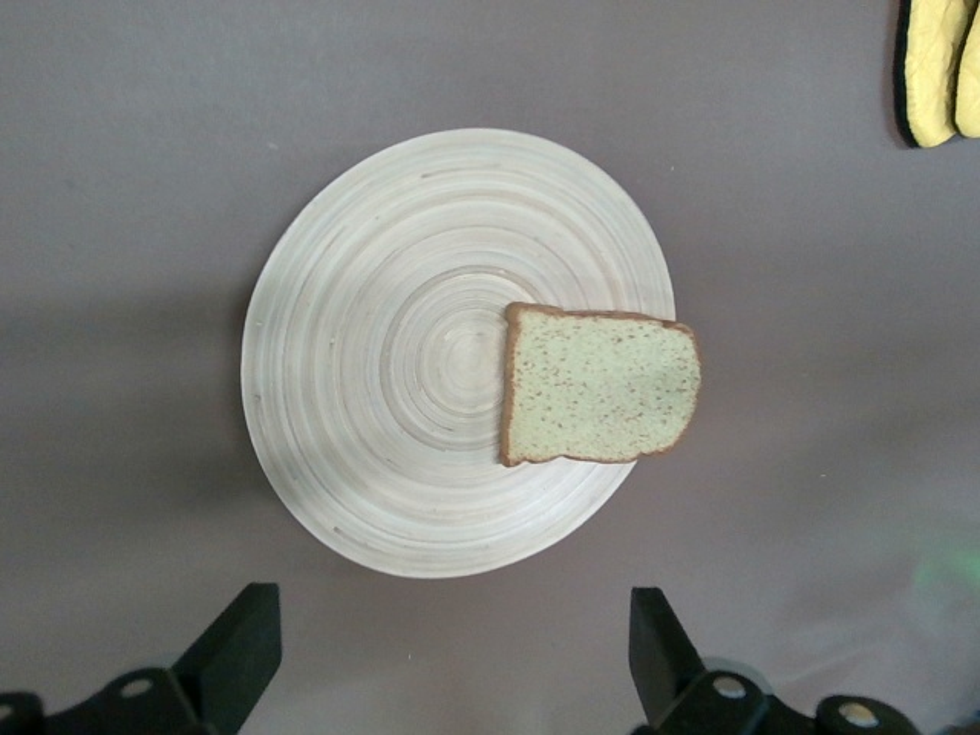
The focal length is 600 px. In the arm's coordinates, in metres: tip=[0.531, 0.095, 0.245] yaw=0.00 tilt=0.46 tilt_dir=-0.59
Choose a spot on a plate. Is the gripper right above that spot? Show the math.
Plate: at (372, 351)
Where the gripper would land: (334, 363)
Offset right in the picture ≈ 0.025 m
Offset up in the picture ≈ 0.003 m
Picture right, in the arm's axes = (cos(yaw), sin(yaw)) = (cos(0.00), sin(0.00)) = (1.000, 0.000)
Picture up, in the arm's axes = (-sin(yaw), cos(yaw)) = (0.000, 1.000)
Move = offset right · picture right + offset up · picture up = 0.025 · (1.000, 0.000) + 0.003 · (0.000, 1.000) = (0.025, 0.003) m
New position = tip + move = (0.531, 0.095) + (0.025, 0.003) = (0.556, 0.098) m
Length of the move = √(0.025² + 0.003²) = 0.025 m
Lined up (within 0.02 m)? 0.025 ≥ 0.02, so no
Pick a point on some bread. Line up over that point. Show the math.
Bread: at (601, 383)
Where the gripper would land: (334, 363)
Offset right in the picture ≈ 0.177 m
Offset up in the picture ≈ -0.033 m
Picture right, in the arm's axes = (cos(yaw), sin(yaw)) = (cos(0.00), sin(0.00)) = (1.000, 0.000)
Picture up, in the arm's axes = (-sin(yaw), cos(yaw)) = (0.000, 1.000)
Move = offset right · picture right + offset up · picture up = 0.177 · (1.000, 0.000) + (-0.033) · (0.000, 1.000) = (0.177, -0.033) m
New position = tip + move = (0.531, 0.095) + (0.177, -0.033) = (0.708, 0.062) m
Length of the move = √(0.177² + (-0.033)²) = 0.180 m
Already lined up (within 0.02 m)? 0.180 ≥ 0.02, so no
